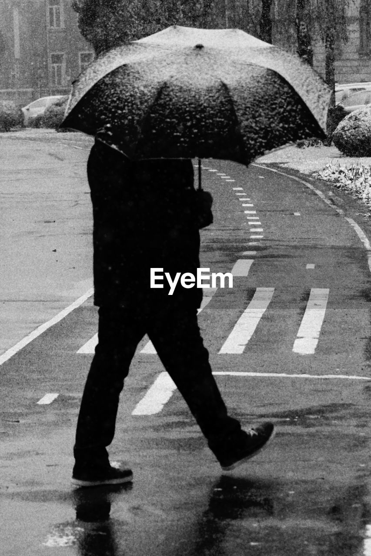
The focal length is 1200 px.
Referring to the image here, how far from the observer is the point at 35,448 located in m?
6.30

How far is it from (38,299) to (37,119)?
1802 inches

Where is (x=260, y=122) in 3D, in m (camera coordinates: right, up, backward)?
(0.35, 0.73, -5.68)

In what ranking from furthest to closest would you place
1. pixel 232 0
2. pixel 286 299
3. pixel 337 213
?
1. pixel 232 0
2. pixel 337 213
3. pixel 286 299

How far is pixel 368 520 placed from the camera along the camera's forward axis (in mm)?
5039

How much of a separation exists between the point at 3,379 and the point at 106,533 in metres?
3.36

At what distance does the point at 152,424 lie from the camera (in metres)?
6.86

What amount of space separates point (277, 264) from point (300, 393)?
22.3ft

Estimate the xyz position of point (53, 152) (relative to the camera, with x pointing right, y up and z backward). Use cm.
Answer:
(-406, 386, -3694)

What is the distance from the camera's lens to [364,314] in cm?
1089

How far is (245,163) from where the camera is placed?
5.43 m

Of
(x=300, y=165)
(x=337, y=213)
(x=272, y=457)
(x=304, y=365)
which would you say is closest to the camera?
(x=272, y=457)

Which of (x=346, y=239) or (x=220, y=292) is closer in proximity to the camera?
(x=220, y=292)

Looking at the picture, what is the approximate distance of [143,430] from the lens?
671 centimetres

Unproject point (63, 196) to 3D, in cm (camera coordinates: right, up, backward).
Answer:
(-241, 160, -2375)

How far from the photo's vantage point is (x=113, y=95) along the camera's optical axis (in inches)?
222

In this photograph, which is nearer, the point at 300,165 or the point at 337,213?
the point at 337,213

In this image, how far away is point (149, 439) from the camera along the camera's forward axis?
6508mm

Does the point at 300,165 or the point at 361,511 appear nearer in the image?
the point at 361,511

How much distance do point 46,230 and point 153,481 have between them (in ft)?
42.0

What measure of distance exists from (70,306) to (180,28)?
5.51 metres

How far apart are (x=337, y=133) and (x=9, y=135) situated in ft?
67.3

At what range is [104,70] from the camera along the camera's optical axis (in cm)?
579
